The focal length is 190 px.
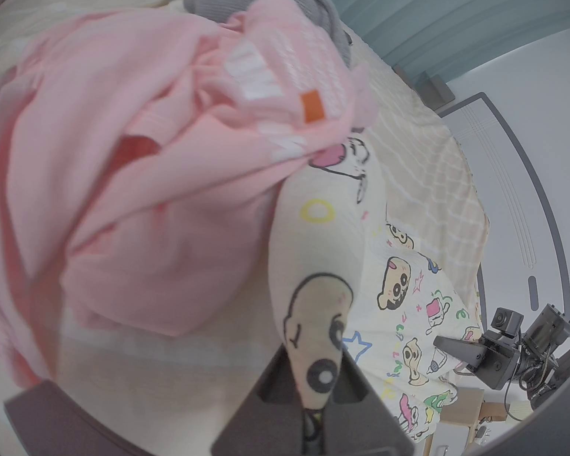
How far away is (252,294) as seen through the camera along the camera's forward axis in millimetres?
113

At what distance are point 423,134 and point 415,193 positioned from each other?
15.98 inches

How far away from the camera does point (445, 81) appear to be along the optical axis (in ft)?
3.048

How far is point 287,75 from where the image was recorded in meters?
0.076

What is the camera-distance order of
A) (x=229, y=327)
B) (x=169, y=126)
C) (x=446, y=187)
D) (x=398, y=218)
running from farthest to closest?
(x=446, y=187) → (x=398, y=218) → (x=229, y=327) → (x=169, y=126)

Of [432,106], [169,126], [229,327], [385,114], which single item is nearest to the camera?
[169,126]

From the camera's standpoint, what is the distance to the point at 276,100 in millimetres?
78

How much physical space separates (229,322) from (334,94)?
0.141 metres

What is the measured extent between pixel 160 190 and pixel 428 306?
21.7 centimetres

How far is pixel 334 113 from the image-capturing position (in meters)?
0.093

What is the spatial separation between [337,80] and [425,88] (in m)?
1.674

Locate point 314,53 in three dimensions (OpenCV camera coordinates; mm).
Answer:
(13, -91, 78)

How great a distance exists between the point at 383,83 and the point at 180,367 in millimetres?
763

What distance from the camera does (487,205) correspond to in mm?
648

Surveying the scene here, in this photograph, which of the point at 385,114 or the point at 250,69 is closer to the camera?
the point at 250,69

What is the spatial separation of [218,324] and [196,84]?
121mm

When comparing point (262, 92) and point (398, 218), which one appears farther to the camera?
point (398, 218)

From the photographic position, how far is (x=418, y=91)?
1.074 meters

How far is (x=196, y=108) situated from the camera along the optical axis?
74 mm

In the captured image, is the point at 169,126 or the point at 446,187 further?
the point at 446,187

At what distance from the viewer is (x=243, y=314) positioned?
10.8 centimetres

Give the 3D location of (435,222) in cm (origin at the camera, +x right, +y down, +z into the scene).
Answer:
(32.6, -1.3, 34.2)

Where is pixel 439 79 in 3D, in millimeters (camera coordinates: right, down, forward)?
(1137, -1160, 937)
